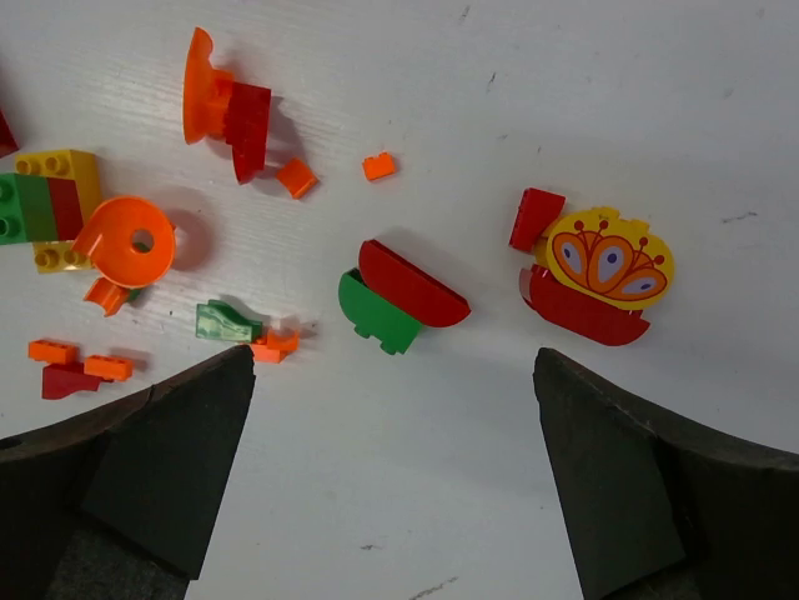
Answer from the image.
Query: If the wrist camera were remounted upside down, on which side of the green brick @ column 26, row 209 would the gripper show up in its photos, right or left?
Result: Left.
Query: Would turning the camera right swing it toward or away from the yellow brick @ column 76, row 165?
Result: Away from.
